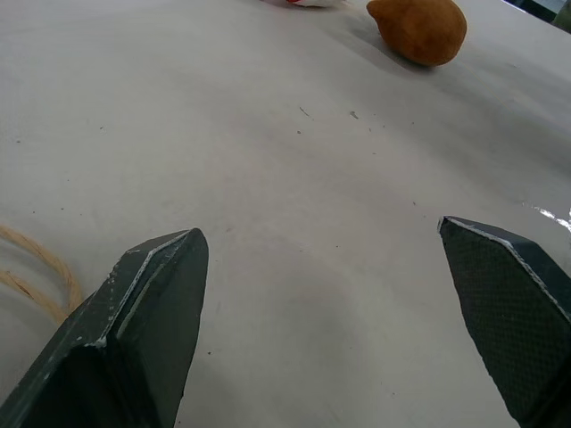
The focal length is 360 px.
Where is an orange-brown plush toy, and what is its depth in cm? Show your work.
Position in the image: (425, 30)
Endpoints: (380, 32), (466, 32)
Apparent size = 466 − 380 = 86 px
Actual size ≈ 7.0 cm
Distance from the camera = focal length × actual size / apparent size = 360 × 7.0 / 86 = 29.3 cm
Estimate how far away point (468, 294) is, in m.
0.086
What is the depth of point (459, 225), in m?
0.090
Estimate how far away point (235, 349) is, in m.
0.115
